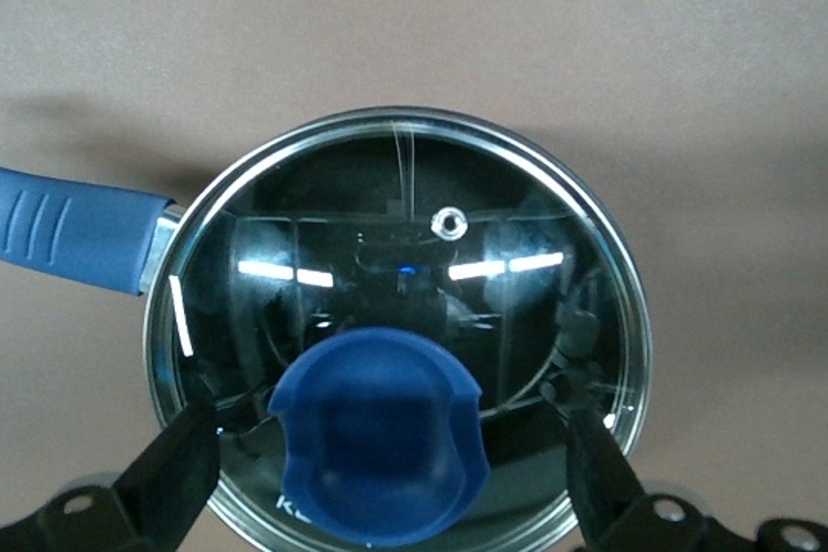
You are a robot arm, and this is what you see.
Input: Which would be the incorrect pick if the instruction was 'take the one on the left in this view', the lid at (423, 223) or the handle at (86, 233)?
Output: the lid
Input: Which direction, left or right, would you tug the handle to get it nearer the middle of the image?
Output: right
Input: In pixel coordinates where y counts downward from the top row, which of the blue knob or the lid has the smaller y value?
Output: the lid
